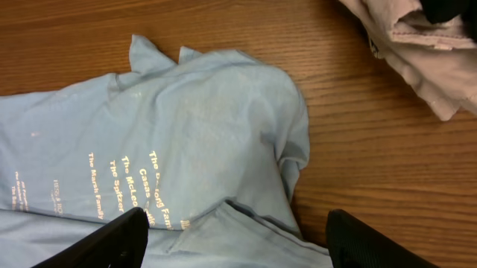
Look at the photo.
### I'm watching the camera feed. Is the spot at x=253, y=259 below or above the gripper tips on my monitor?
below

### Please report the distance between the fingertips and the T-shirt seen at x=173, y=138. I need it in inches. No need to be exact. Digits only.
8

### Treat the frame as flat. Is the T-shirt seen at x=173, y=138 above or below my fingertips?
above

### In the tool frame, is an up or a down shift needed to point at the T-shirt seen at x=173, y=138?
down

